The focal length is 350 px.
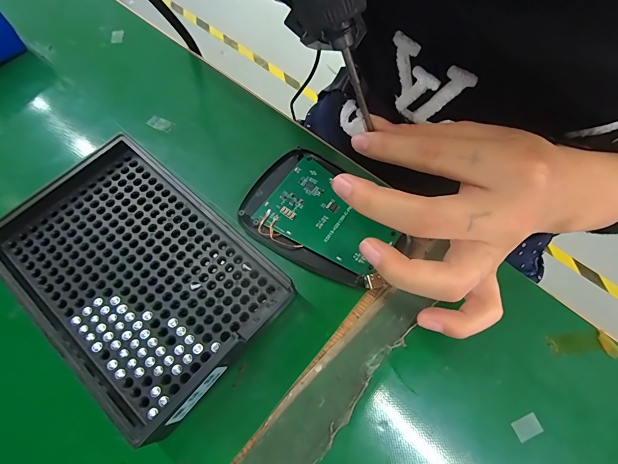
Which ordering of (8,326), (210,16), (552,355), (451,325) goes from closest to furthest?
(451,325) < (552,355) < (8,326) < (210,16)

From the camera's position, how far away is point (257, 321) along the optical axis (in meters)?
0.17

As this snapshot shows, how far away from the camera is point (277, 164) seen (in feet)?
0.71

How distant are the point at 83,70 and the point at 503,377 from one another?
34.2 cm

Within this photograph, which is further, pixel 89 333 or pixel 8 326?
pixel 8 326

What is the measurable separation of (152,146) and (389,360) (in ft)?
0.64

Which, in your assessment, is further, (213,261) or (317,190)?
(317,190)

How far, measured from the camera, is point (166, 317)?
0.17m

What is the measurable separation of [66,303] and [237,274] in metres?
0.08

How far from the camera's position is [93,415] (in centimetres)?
17.3

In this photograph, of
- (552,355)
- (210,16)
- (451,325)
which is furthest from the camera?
(210,16)

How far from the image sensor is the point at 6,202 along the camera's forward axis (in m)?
0.22

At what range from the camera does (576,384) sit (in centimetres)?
15.8

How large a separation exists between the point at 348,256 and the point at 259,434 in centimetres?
9.5

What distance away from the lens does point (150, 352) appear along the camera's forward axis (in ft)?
0.55

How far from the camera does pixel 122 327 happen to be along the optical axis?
174 millimetres

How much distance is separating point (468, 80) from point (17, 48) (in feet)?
1.06

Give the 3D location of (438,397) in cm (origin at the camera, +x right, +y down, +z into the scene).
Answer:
(6.2, 7.8, 16.0)

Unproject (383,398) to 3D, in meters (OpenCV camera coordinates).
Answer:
(0.036, 0.078, 0.162)

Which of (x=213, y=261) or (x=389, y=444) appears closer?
(x=389, y=444)

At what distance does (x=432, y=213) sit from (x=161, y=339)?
13.6cm

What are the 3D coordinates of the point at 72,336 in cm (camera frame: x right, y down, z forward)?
(-10.9, 4.8, 17.3)

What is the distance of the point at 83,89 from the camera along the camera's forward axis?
26.0 cm
